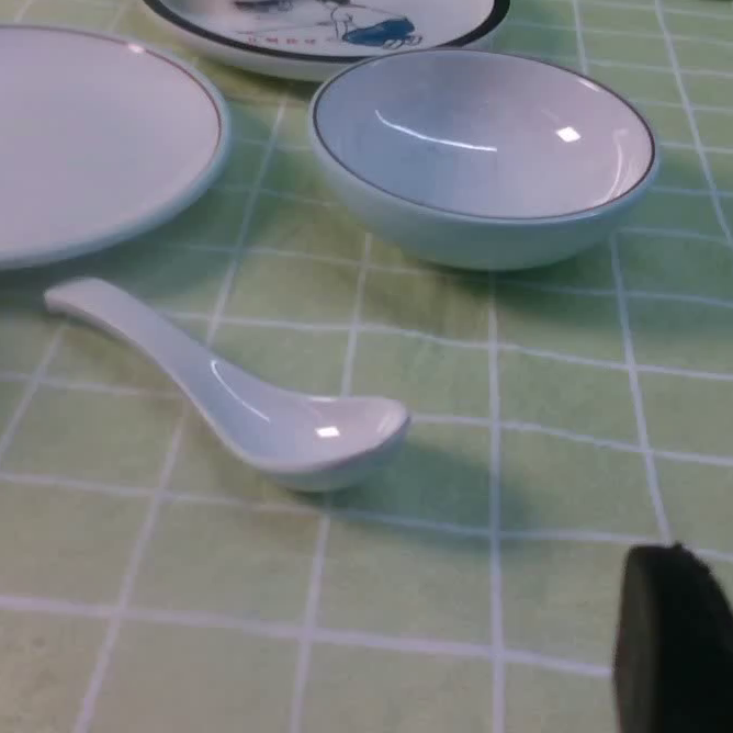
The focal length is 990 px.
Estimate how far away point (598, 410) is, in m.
0.317
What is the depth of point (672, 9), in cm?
56.9
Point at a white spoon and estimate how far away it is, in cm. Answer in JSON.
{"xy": [317, 440], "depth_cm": 26.9}
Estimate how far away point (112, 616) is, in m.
0.248
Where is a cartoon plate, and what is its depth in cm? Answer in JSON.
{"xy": [341, 32], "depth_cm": 49.6}
